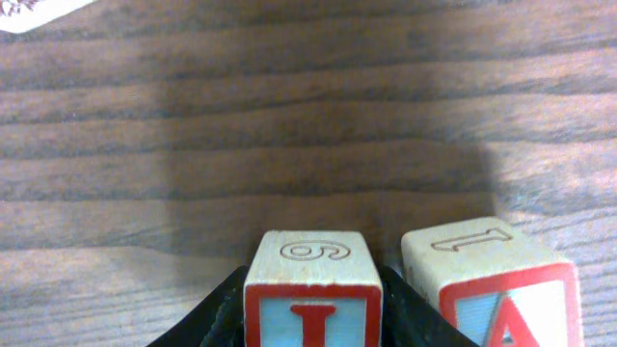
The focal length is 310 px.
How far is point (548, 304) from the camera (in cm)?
6.5
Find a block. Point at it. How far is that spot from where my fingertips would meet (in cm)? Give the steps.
Where the fingertips would meet: pixel (307, 284), depth ~ 9.5 cm
Block: pixel (313, 290), depth ~ 6.8 cm
Ahead = object depth - fingertip depth = 6.8 - 9.5 = -2.7 cm
Right of the fingertips ~ 0.2 cm
Down from the fingertips ~ -0.8 cm
Total distance = sqrt(ahead**2 + right**2 + down**2) = sqrt((-2.7)**2 + 0.2**2 + (-0.8)**2) = 2.8 cm
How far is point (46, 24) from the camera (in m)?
0.085
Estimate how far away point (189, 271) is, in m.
0.097
